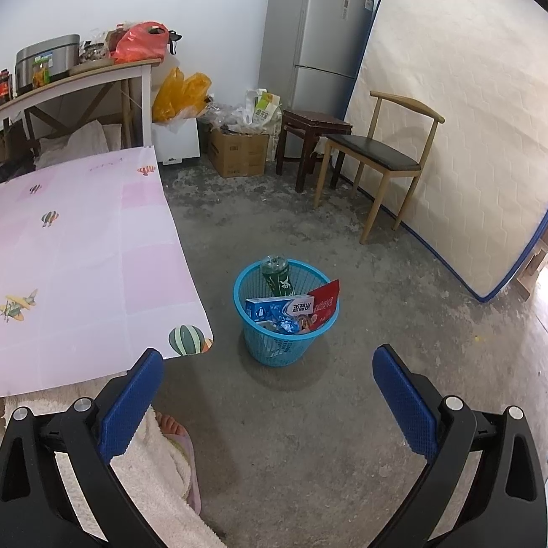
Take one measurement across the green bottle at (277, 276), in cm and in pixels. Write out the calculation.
Real size ≈ 6.5 cm
Opposite edges: (264, 279), (290, 274)
Size in the image = √((290 − 264)² + (279 − 274)²) = 26 px
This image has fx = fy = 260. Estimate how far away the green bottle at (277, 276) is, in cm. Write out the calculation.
Depth = focal length × real size ÷ size in the image = 260 × 6.5 ÷ 26 = 65.0 cm
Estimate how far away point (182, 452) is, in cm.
45.2
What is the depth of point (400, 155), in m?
1.06
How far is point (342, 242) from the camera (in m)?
1.16
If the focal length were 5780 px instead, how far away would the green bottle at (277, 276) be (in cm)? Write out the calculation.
Depth = focal length × real size ÷ size in the image = 5780 × 6.5 ÷ 26 = 1445.0 cm
